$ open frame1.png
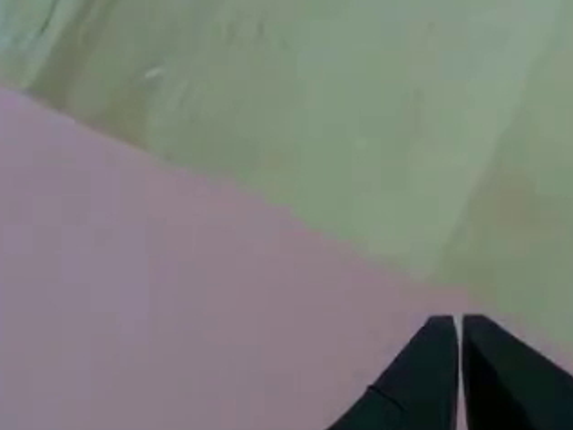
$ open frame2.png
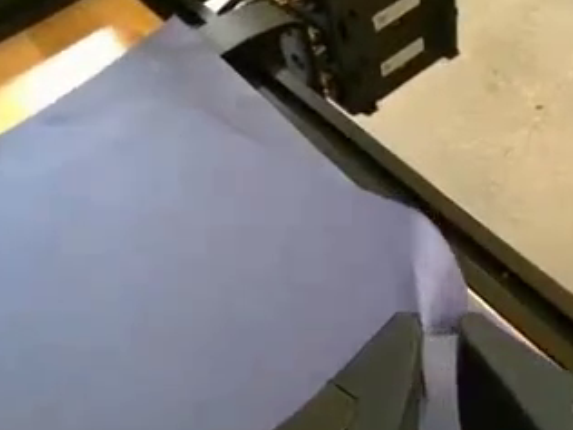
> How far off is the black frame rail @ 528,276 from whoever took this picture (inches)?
6.3 inches
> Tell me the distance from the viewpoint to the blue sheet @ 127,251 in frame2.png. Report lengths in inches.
8.3 inches
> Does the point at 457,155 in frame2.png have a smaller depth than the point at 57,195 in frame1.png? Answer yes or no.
No
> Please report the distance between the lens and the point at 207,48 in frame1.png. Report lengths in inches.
6.9 inches
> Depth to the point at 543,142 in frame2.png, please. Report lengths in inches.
39.4 inches
